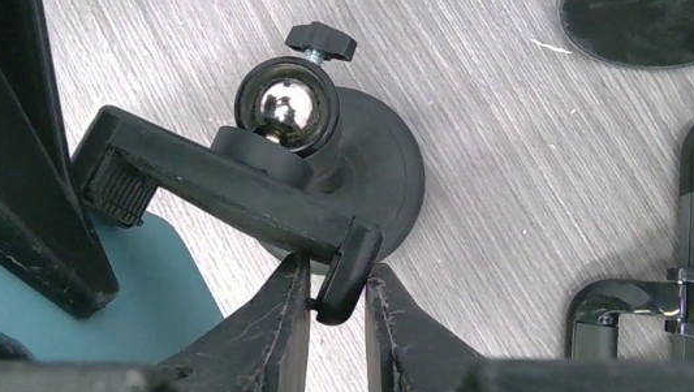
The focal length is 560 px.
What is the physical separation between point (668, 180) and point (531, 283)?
0.332 ft

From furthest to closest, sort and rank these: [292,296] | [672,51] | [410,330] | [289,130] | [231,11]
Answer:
[231,11], [672,51], [289,130], [292,296], [410,330]

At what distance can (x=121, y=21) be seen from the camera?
373mm

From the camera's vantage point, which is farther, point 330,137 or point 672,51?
point 672,51

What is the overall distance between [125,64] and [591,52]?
29.2 centimetres

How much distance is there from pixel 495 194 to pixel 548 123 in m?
0.054

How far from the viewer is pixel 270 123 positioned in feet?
0.465

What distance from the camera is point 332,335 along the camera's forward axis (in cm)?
34.1

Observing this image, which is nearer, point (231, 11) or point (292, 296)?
point (292, 296)

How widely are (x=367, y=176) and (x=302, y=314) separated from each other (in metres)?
0.213

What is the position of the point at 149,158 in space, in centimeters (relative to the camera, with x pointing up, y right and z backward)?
(0.9, -4.7, -13.2)

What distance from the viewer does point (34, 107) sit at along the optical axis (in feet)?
0.400

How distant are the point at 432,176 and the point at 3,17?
0.842 feet

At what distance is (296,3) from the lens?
363mm

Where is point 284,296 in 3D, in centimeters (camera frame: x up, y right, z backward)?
(-2.1, -1.3, -11.5)

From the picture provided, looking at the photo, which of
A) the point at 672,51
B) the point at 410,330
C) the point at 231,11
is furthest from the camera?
the point at 231,11

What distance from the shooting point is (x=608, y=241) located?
13.03 inches

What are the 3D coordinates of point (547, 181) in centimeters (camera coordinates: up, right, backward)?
(0.8, 12.0, -33.8)

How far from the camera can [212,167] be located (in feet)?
0.429

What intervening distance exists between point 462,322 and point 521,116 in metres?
0.129

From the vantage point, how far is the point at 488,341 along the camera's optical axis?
332 mm

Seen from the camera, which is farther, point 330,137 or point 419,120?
point 419,120

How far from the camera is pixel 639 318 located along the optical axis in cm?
32.5
